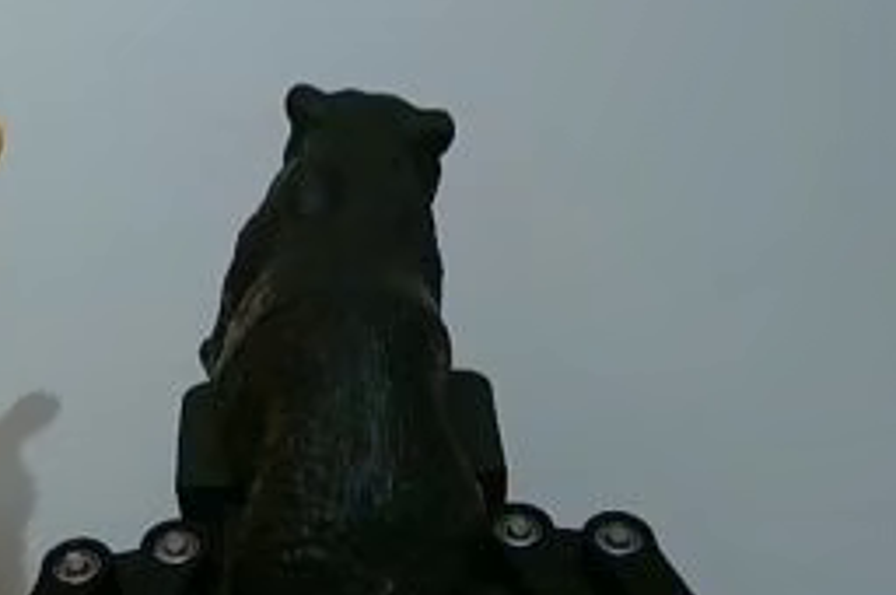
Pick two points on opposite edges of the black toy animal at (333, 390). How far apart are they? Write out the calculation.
True size ≈ 2.6 cm
Endpoints: (215, 401), (449, 381)
Size in pixels = √((449 − 215)² + (401 − 381)²) = 235 px
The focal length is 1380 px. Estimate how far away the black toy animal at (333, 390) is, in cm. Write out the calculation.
Distance from the camera = focal length × true size ÷ size in pixels = 1380 × 2.6 ÷ 235 = 15.3 cm
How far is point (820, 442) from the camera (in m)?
0.228
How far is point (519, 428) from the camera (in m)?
0.223
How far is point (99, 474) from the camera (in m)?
0.207
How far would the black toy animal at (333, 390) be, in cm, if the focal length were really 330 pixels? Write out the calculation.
Distance from the camera = focal length × true size ÷ size in pixels = 330 × 2.6 ÷ 235 = 3.7 cm
